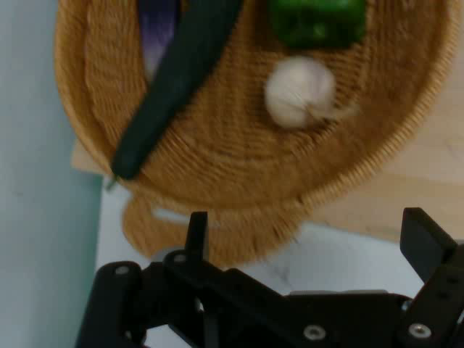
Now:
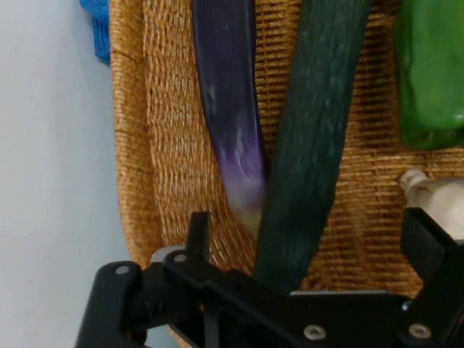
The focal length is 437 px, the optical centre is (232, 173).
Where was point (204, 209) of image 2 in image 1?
[125, 72]
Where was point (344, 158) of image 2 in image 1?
[238, 51]
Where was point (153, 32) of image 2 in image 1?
out of view
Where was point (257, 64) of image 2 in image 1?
out of view
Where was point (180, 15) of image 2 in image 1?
out of view
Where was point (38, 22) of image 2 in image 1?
out of view
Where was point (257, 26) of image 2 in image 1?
out of view
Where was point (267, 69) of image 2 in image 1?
out of view
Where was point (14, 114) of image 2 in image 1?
out of view
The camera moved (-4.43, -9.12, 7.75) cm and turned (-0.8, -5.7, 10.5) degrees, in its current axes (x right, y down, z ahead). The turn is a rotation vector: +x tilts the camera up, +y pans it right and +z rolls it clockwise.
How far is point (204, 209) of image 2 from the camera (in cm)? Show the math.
Match in image 1: (125, 72)
Lens distortion: small
Without the rotation = (125, 72) rotated by (0.8, 5.7, -10.5) degrees = (153, 85)
Parallax in y = 85 − 209 = -124 px
Pixels from centre = 85 − 173 = -88 px
Depth = (focal length × move down − pixels from centre × move ahead) ÷ parallax = (437 × (-9.12) − (-88) × 7.75) ÷ (-124) = (-3985.44 − (-682)) ÷ (-124) = -3303.44 ÷ (-124) = 26.6 cm
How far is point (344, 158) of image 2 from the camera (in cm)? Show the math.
Match in image 1: (238, 51)
Lens distortion: small
Without the rotation = (238, 51) rotated by (0.8, 5.7, -10.5) degrees = (258, 41)
Parallax in y = 41 − 158 = -117 px
Pixels from centre = 41 − 173 = -132 px
Depth = (focal length × move down − pixels from centre × move ahead) ÷ parallax = (437 × (-9.12) − (-132) × 7.75) ÷ (-117) = (-3985.44 − (-1023)) ÷ (-117) = -2962.44 ÷ (-117) = 25.3 cm
